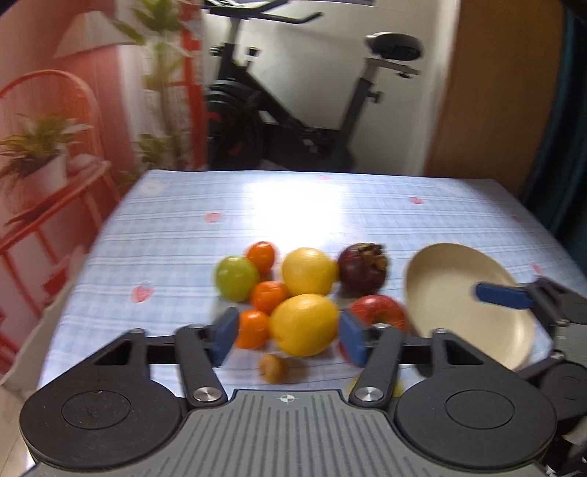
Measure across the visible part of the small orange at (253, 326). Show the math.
Physical size ≈ 3.6 cm
Edge pixels: (250, 348), (257, 310)
Apparent size = √((257 - 250)² + (348 - 310)²) = 39 px
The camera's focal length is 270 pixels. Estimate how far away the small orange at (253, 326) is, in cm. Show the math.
Distance from the camera = focal length × physical size / apparent size = 270 × 3.6 / 39 = 24.9 cm
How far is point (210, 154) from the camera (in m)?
1.225
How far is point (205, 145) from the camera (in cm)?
111.5
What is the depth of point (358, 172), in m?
1.364
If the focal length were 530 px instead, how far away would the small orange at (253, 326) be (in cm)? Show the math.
Distance from the camera = focal length × physical size / apparent size = 530 × 3.6 / 39 = 48.9 cm
